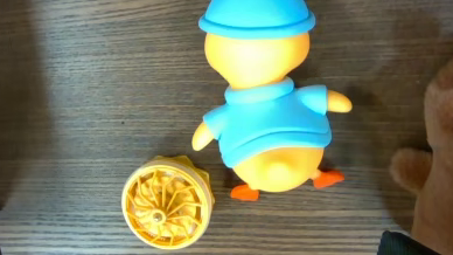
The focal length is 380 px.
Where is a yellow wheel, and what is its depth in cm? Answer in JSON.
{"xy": [166, 206], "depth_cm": 20.8}
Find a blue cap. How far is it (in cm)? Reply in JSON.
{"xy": [258, 7], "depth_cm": 16.4}
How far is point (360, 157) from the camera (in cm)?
20.9
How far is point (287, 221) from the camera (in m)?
0.222
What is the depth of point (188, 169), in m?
0.208
